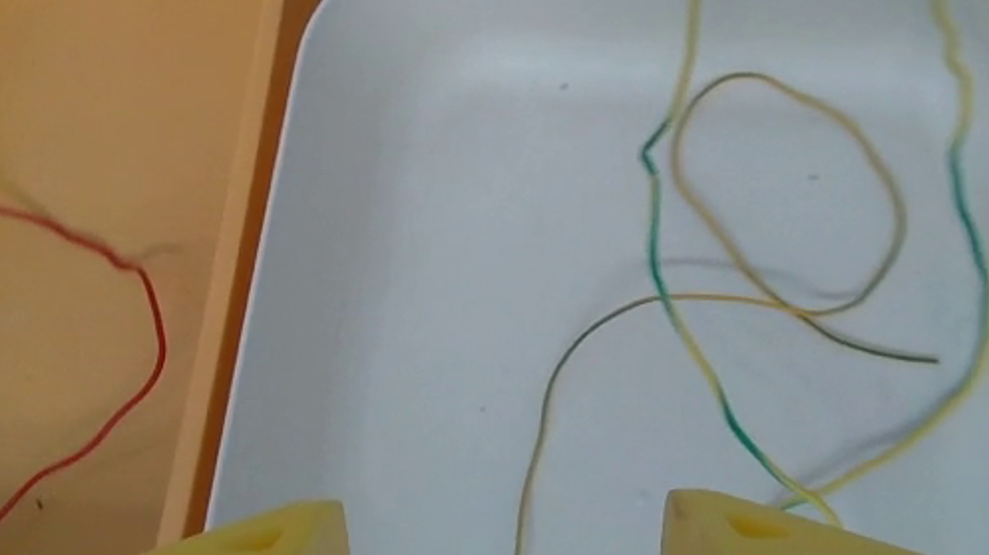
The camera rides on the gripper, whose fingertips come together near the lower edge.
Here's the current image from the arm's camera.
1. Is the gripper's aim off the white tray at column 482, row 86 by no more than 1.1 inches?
Yes
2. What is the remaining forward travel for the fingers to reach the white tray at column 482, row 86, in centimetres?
About 25.3 centimetres
